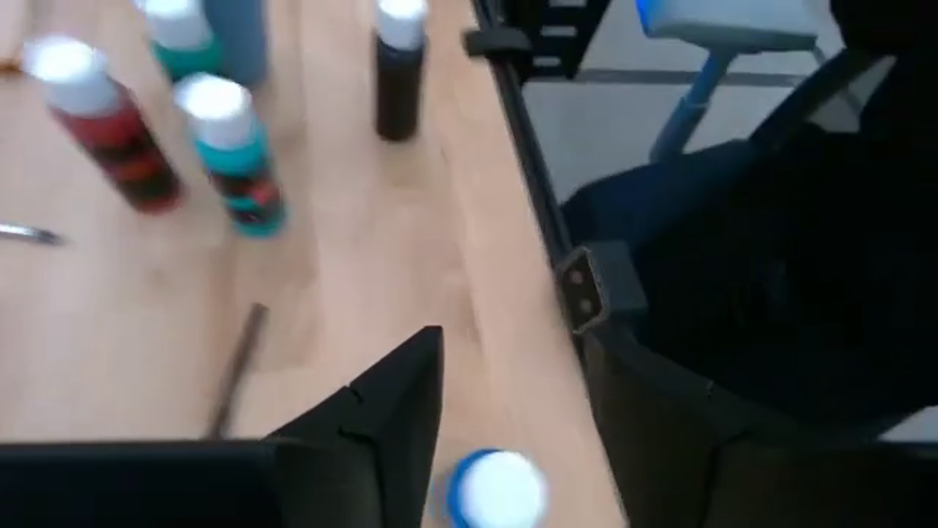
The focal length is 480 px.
Keeping the blue bottle at pixel [213, 100] where it is, which way must the black bottle at pixel [405, 56] be moved to reach it, right or left?
A) right B) left
B) left
Moving the black bottle at pixel [405, 56] horizontally to reach the red bottle at pixel [93, 104]: right or left?
A) right B) left
B) left
Suppose the gripper extends 16 cm forward. Do the fingertips end up beyond the point level with the blue bottle at pixel [213, 100]?
A) No B) Yes
B) Yes
